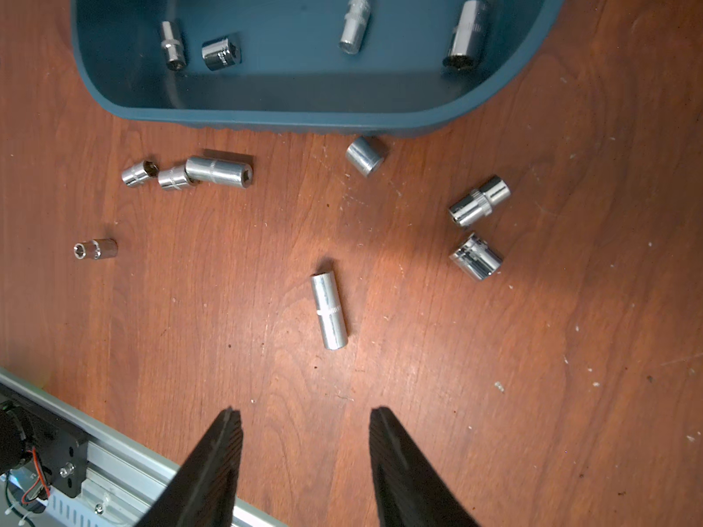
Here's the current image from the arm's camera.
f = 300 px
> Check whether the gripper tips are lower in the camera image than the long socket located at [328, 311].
Yes.
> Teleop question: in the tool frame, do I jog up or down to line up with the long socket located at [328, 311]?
The gripper should go down.
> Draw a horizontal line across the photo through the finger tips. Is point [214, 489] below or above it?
Point [214, 489] appears below the finger tips in the photo.
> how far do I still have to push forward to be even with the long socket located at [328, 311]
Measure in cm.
Around 9.7 cm to go.
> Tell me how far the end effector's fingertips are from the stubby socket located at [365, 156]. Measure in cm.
Looks like 13.9 cm.
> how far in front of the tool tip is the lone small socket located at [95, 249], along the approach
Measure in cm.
The lone small socket located at [95, 249]: 16.3 cm.
